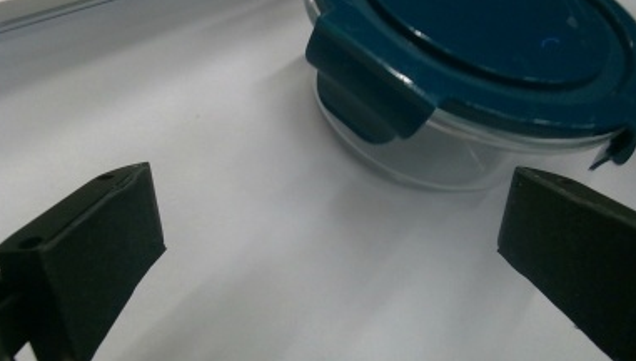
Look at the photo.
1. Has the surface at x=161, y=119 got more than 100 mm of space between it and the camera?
Yes.
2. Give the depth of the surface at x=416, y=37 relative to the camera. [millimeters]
124
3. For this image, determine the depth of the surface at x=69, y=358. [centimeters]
6.1
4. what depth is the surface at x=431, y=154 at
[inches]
7.5
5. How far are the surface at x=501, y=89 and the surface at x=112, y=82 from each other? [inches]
6.7
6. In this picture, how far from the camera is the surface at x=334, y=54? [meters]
0.120
